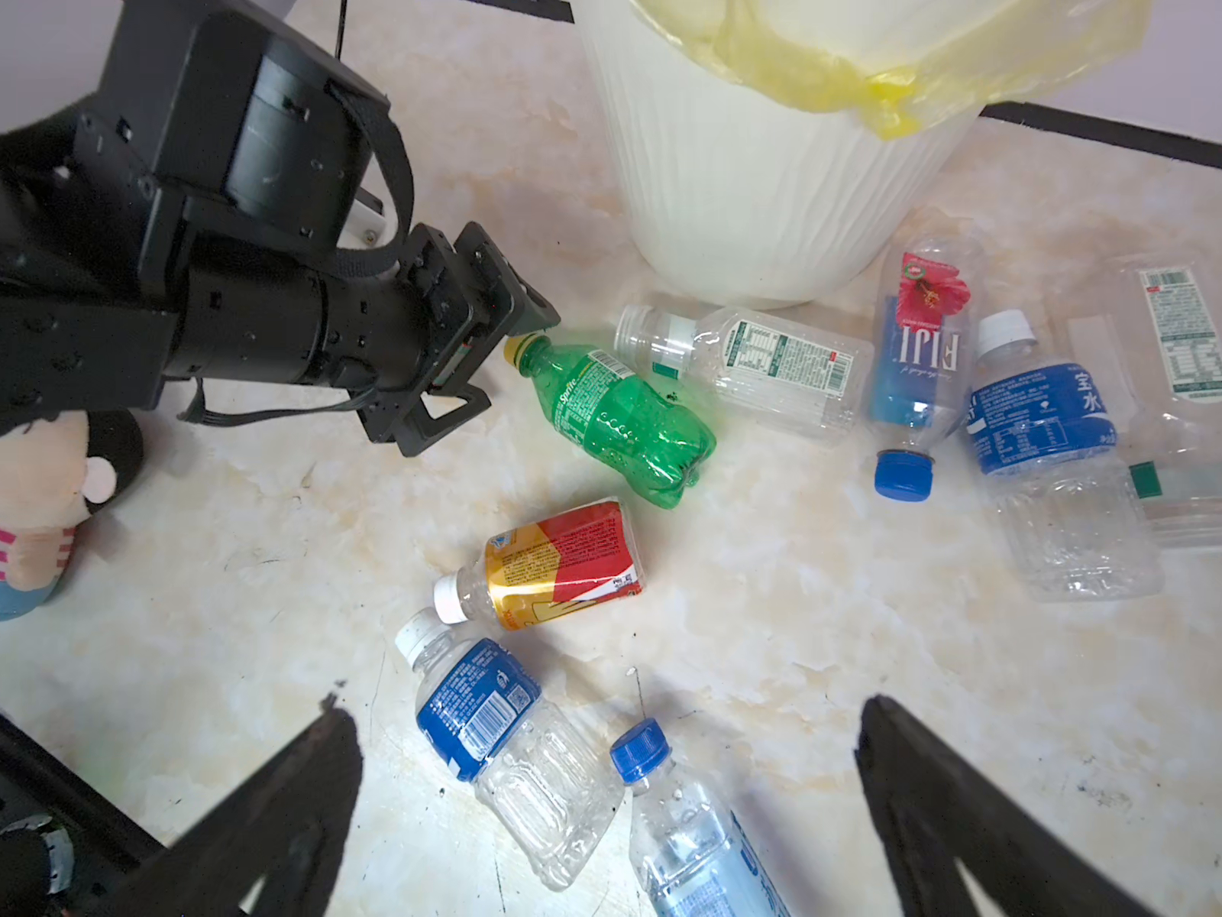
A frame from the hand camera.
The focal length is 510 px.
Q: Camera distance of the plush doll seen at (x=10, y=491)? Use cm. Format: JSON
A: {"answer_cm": 35.5}
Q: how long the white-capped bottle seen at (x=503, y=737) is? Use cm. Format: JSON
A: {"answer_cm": 15.9}
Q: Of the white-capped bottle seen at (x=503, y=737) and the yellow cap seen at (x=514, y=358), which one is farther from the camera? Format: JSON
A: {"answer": "yellow cap"}
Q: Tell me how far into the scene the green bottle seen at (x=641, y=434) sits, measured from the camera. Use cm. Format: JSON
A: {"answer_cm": 32.1}
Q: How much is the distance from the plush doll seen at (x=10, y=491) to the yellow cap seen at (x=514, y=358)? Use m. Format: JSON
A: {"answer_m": 0.357}
